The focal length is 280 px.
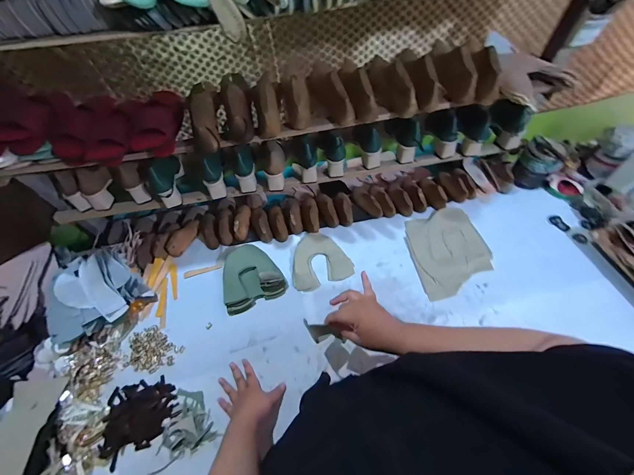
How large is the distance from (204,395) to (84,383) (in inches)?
12.17

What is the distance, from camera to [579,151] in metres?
0.97

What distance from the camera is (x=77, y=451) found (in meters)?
0.62

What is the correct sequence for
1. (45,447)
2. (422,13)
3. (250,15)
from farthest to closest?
(422,13), (45,447), (250,15)

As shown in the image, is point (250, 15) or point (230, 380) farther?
point (230, 380)

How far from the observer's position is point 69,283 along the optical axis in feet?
2.44

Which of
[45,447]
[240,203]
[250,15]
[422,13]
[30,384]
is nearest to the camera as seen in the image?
[250,15]

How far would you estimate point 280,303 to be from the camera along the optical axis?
0.78 meters

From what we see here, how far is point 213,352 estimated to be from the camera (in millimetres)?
728

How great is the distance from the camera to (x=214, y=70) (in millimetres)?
895

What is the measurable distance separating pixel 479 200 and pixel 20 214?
1.48 m

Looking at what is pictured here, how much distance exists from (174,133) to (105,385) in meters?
0.64

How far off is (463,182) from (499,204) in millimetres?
132

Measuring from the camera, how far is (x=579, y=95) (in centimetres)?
120.5

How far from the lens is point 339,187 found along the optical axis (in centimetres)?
116.5

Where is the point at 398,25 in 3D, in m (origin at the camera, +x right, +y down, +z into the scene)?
(0.250, -0.656, 0.874)

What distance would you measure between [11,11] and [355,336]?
2.537ft

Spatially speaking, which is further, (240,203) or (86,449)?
(240,203)

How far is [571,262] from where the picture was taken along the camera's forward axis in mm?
794

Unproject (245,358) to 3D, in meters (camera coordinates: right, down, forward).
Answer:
(-0.180, 0.304, 0.710)

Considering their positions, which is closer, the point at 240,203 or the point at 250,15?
the point at 250,15

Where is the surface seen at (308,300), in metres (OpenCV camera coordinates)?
(-0.024, 0.176, 0.790)

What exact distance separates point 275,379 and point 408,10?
1.10 metres
